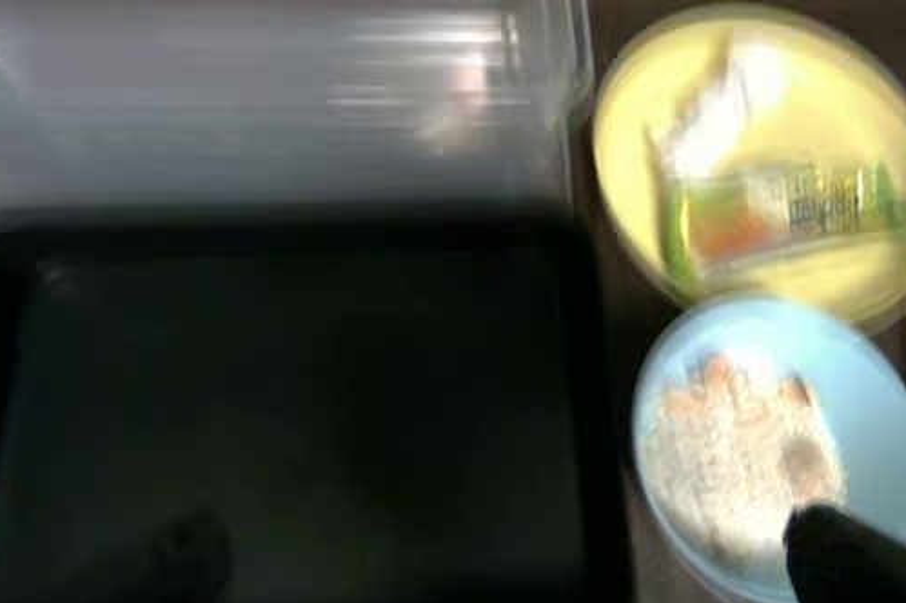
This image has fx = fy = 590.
Seen from the wrist camera, the black tray located at (284,418) is offset from the fingertips by 9.9 cm left.
Relative to the camera, the black tray located at (284,418) sits at a depth of 26.5 cm.
